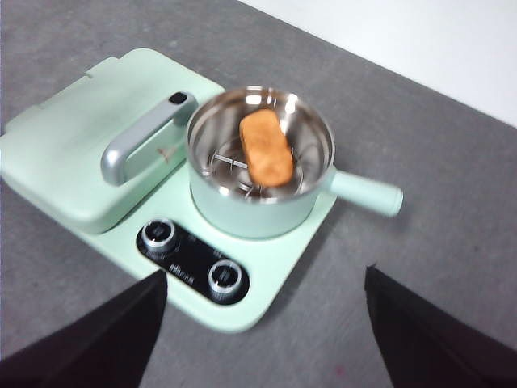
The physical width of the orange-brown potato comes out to 2 inches.
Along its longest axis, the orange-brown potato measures 3 inches.
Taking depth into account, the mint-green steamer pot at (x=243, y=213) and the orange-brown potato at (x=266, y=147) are 3 inches apart.
